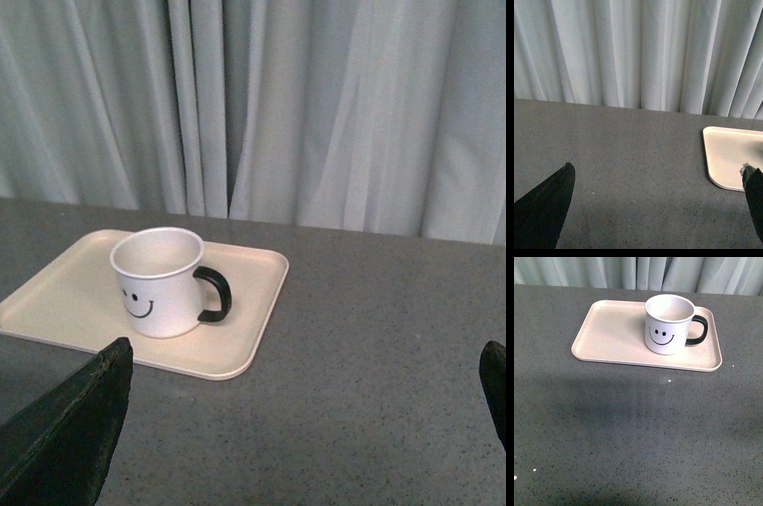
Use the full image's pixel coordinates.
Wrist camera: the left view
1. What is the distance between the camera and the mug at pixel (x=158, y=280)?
Its depth is about 0.387 meters.
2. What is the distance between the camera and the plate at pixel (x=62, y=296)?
Its depth is about 0.518 meters.
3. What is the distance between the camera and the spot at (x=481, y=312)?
Its depth is about 0.459 meters.
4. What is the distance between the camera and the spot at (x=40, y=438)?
Its depth is about 0.068 meters.
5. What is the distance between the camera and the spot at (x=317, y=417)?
Its depth is about 0.354 meters.
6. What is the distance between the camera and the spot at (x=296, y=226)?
Its depth is about 0.656 meters.
